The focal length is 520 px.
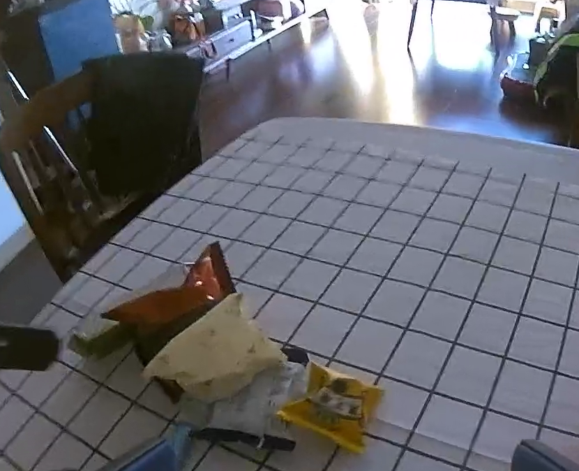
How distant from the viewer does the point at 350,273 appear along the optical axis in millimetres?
433

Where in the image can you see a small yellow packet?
(333, 406)

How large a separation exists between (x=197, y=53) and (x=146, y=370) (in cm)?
283.0

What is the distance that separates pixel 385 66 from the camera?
10.482ft

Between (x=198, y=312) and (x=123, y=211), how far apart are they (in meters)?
0.953

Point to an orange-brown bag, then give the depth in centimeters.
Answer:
(180, 300), 35.0 centimeters

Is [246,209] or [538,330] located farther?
[246,209]

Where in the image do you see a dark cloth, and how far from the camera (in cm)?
(128, 125), 116.2 cm

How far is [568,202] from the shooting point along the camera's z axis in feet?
1.545

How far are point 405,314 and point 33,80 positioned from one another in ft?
7.134

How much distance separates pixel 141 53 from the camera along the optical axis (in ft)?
3.740

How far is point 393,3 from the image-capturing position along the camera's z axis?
13.648 ft

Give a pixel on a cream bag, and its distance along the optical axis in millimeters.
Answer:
(218,352), 303 millimeters

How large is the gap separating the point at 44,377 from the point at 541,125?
2.446m

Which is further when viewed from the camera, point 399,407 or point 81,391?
point 81,391

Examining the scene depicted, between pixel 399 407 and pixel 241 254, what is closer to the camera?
pixel 399 407

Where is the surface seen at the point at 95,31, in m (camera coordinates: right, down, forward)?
(-0.895, -0.952, 2.138)

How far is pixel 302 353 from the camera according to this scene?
0.360 m

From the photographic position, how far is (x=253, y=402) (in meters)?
0.320

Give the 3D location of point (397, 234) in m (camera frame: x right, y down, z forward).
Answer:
(0.097, -0.002, 0.466)

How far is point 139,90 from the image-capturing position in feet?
3.775
